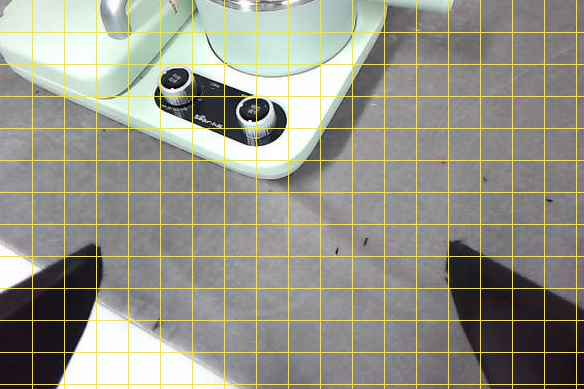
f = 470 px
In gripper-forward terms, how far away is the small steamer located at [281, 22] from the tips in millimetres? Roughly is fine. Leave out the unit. 293
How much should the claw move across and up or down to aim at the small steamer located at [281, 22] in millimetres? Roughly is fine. 6 right; 28 up
